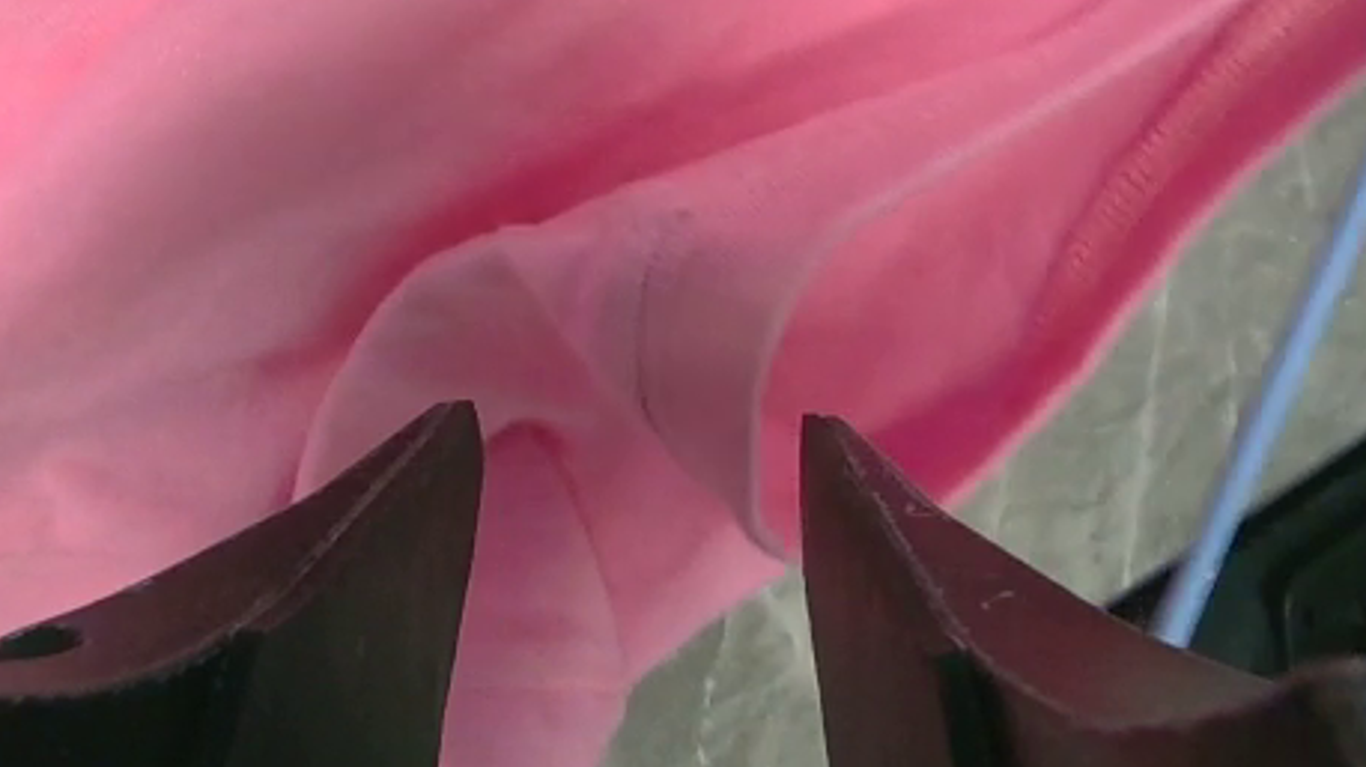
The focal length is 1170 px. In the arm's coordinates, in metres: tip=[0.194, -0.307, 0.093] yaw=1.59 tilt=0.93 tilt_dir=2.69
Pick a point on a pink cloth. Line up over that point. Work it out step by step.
Pink cloth: at (645, 13)
Going straight down, the gripper lands at: (529, 395)
Offset right in the image ≈ 0.015 m
Offset up in the image ≈ 0.059 m
Image right, in the arm's axes = (cos(yaw), sin(yaw)) = (cos(1.59), sin(1.59)) = (-0.019, 1.000)
Image up, in the arm's axes = (-sin(yaw), cos(yaw)) = (-1.000, -0.019)
Move = offset right × image right + offset up × image up = 0.015 × (-0.019, 1.000) + 0.059 × (-1.000, -0.019) = (-0.059, 0.014) m
Target = tip + move = (0.194, -0.307) + (-0.059, 0.014) = (0.135, -0.293) m
Distance to move = √((-0.059)² + 0.014²) = 0.061 m
Lined up before the move (within 0.02 m)? 0.061 ≥ 0.02, so no
